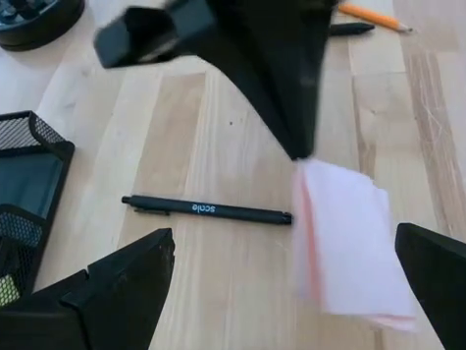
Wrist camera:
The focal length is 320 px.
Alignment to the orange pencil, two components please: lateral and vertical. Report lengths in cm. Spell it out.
twelve centimetres to the right; nine centimetres up

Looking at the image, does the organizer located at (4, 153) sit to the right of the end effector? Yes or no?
no

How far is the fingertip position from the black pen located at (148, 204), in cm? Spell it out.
seventeen centimetres

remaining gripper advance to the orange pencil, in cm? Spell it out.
twenty-four centimetres

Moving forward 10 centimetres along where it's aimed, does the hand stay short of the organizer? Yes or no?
yes

